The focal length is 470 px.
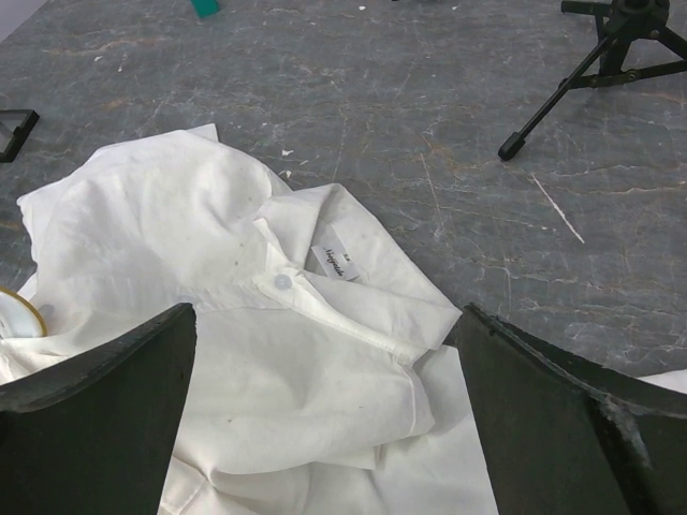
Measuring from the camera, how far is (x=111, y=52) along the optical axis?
554mm

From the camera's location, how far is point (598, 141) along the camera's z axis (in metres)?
0.367

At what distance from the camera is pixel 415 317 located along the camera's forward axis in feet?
0.991

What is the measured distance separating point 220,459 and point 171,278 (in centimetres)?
12.9

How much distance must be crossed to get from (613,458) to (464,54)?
0.437m

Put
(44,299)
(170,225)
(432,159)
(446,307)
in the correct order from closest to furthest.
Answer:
(44,299) < (446,307) < (170,225) < (432,159)

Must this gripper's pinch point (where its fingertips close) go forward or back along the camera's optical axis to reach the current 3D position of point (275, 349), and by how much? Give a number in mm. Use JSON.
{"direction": "forward", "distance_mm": 129}

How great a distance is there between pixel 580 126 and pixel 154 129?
0.399 metres

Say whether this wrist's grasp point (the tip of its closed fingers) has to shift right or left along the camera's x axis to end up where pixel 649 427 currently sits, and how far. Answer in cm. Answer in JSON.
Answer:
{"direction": "right", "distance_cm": 4.6}

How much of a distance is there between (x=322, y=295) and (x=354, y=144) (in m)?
0.159

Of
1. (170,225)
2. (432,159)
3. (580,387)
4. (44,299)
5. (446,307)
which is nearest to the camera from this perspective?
(580,387)

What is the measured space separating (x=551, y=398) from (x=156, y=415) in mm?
89

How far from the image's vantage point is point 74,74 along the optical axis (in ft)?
1.794

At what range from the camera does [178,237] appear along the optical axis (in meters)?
0.330

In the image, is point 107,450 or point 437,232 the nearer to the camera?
point 107,450

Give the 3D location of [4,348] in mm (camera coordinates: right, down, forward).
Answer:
(-153, 41, 203)

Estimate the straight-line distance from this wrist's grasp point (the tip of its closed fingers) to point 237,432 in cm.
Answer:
12.5

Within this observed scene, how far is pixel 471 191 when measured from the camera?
367mm

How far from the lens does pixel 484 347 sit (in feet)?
0.407

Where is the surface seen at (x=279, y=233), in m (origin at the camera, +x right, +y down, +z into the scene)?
(-0.047, -0.017, 0.336)

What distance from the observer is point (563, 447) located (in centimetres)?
8.3

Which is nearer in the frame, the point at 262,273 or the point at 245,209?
the point at 262,273

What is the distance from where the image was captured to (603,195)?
344 mm

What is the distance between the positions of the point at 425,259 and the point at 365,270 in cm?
4.7

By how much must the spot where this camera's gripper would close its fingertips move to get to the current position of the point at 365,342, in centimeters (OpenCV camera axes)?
(2.0, 3.8, 15.3)

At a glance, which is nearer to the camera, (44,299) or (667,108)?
(44,299)

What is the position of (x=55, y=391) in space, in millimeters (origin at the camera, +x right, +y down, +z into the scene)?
(-49, 23, 77)
